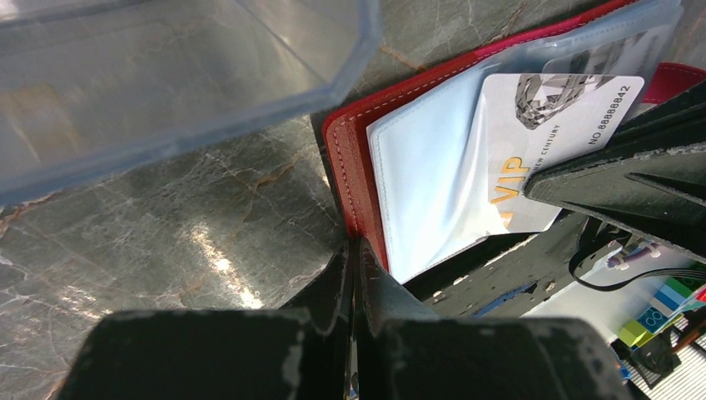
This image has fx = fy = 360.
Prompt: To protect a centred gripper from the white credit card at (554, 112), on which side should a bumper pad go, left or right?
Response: Right.

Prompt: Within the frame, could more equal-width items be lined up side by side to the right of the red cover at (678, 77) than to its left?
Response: No.

